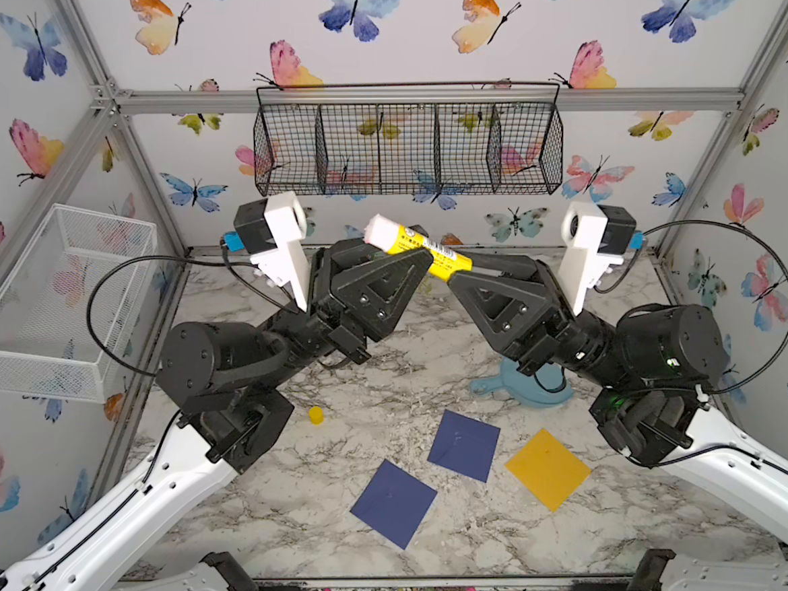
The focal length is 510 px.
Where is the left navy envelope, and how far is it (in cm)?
(394, 501), 86.8 cm
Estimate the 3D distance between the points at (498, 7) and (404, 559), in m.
0.924
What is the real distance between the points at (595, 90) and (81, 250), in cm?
95.0
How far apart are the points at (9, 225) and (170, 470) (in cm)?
54.2
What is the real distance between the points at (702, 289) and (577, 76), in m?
0.552
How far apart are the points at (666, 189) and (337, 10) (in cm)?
79.5
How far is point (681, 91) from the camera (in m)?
0.933
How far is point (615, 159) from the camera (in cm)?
108.2
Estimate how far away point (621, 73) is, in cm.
94.1
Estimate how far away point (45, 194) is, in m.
0.772
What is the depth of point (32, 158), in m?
0.802
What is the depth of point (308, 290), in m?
0.421
